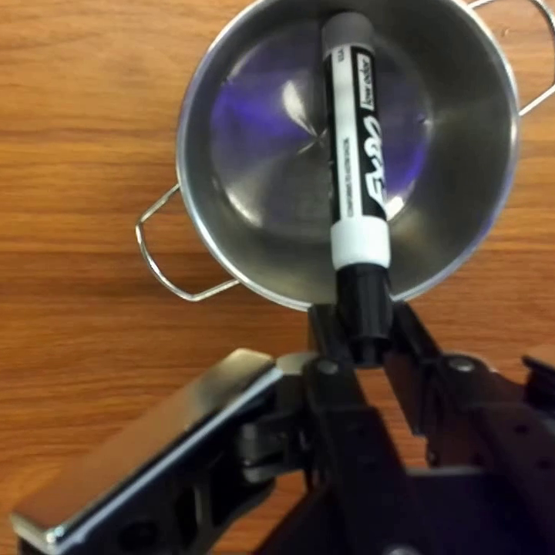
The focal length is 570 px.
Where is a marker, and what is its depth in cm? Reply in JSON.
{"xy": [361, 232], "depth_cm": 16.5}
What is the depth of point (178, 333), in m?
0.25
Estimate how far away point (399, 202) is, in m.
0.21
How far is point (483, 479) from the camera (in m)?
0.10
